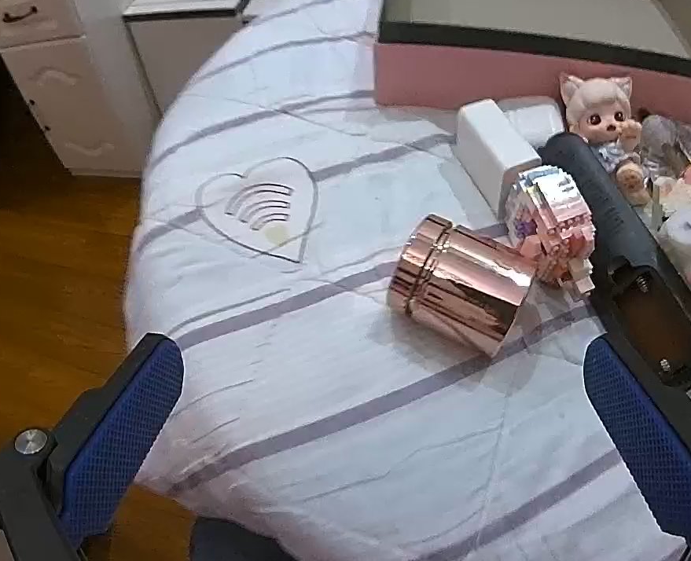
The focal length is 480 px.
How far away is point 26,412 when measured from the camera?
0.922 metres

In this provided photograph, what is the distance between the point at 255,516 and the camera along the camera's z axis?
198mm

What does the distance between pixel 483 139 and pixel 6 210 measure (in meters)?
1.489

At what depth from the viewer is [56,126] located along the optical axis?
1062 millimetres

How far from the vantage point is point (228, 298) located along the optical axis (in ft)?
0.749

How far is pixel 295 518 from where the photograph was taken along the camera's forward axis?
0.185 m

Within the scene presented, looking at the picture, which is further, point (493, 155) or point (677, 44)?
point (677, 44)

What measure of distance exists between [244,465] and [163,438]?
0.061 m

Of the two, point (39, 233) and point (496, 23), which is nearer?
point (496, 23)

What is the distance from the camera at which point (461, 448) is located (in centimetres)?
18.7

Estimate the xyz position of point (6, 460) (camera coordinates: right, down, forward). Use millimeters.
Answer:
(-60, 35, 67)

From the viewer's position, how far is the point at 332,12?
34.8 centimetres

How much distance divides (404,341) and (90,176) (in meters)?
1.339

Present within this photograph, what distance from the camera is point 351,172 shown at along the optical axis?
26.1 cm

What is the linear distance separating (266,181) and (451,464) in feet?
0.564

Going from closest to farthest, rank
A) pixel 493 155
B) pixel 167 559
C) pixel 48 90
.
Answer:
pixel 493 155
pixel 167 559
pixel 48 90

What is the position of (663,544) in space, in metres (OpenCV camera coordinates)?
(0.130, 0.121, 0.152)

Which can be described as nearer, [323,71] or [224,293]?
[224,293]

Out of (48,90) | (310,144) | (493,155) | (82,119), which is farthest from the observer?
(82,119)

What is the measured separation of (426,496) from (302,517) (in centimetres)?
5.1

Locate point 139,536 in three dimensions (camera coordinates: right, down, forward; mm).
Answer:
(-412, 528, 814)

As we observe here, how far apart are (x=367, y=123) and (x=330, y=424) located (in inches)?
6.94

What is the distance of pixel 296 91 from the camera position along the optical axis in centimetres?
29.6
